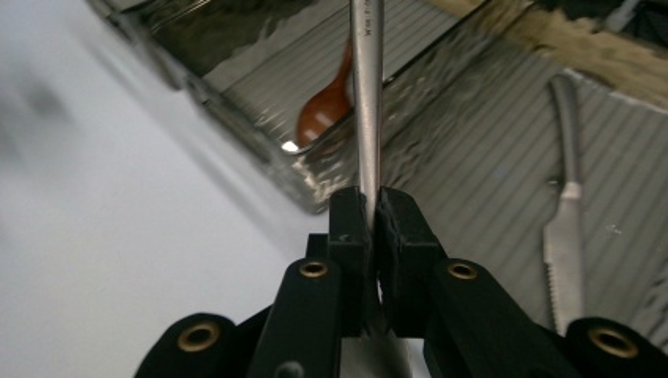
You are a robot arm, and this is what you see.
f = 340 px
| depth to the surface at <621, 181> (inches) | 9 |
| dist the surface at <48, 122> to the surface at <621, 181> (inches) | 18 |
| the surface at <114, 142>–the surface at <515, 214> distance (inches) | 12 |
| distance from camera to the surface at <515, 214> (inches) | 9 |
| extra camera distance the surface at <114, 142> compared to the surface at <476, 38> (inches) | 2 |
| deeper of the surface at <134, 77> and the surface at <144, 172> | surface at <134, 77> |
